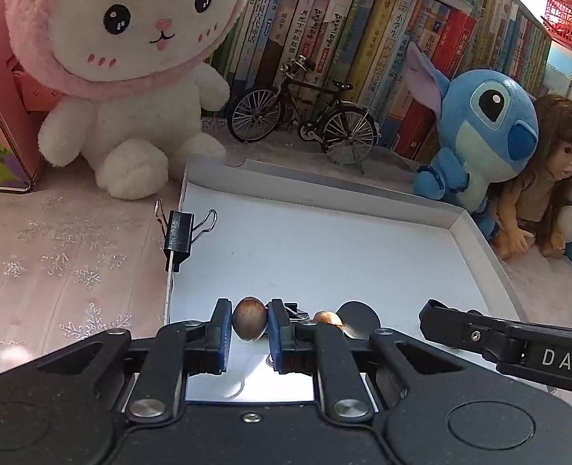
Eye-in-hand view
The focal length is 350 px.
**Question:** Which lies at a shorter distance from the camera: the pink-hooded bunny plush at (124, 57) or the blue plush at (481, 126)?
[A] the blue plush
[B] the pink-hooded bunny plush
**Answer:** B

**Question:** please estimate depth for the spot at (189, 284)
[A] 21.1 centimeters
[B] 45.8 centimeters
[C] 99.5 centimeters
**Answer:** A

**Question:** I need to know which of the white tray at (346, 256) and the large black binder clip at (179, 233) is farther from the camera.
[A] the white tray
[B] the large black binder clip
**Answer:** A

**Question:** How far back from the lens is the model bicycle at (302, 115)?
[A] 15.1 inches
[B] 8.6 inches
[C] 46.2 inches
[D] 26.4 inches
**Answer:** A

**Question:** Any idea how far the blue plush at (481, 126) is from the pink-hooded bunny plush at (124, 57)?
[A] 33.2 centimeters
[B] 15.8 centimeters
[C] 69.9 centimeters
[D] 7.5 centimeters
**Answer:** A

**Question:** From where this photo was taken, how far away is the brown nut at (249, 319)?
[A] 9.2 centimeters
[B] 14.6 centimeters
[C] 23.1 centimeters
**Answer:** B

